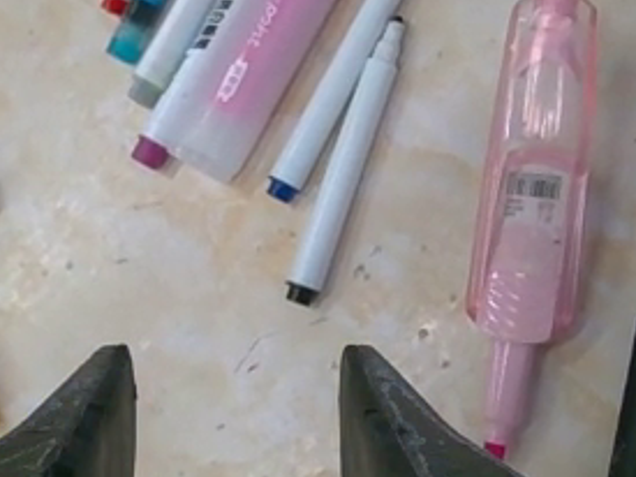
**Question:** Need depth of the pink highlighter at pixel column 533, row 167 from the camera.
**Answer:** From where the picture was taken, the pink highlighter at pixel column 533, row 167 is about 24.8 cm away.

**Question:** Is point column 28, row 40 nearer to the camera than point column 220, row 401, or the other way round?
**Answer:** Of point column 220, row 401 and point column 28, row 40, the shallower in depth is point column 220, row 401.

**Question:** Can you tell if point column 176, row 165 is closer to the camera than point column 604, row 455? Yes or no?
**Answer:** no

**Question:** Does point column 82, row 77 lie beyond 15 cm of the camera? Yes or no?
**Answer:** yes

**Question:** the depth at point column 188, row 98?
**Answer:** From where the picture was taken, point column 188, row 98 is about 29.2 cm away.

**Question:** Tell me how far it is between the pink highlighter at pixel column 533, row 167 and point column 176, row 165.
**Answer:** The direct distance between the pink highlighter at pixel column 533, row 167 and point column 176, row 165 works out to 10.9 cm.

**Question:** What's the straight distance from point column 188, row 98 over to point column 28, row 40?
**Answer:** A straight line from point column 188, row 98 to point column 28, row 40 would be 7.2 cm long.

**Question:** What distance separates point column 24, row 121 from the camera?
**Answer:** In this image, the depth of point column 24, row 121 is roughly 32.2 cm.

